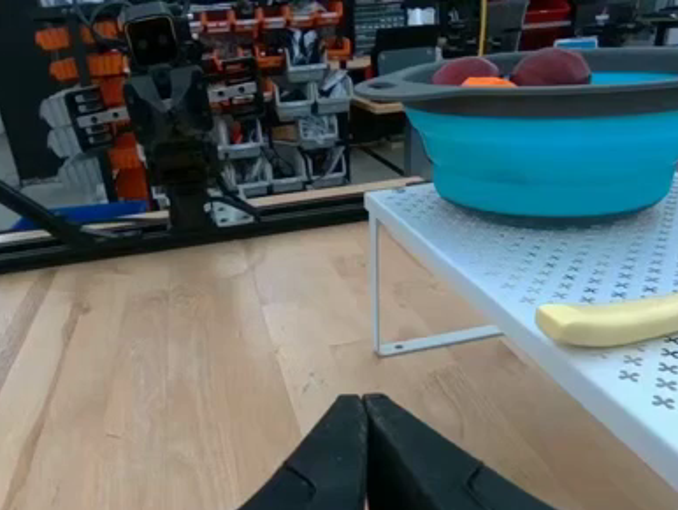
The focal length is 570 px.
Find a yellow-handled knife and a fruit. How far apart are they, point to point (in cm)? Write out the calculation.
Yellow-handled knife: pixel (613, 324), depth ≈ 20.8 cm
Fruit: pixel (552, 67), depth ≈ 34.1 cm
Gap in the image plane ≈ 15.8 cm
Depth gap = 34.1 - 20.8 = 13.3 cm
Distance = √(gap in the image plane² + depth gap²) = √(15.8² + 13.3²) = 20.7 cm
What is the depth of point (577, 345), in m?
0.22
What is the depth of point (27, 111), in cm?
425.7
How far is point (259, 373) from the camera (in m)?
0.47
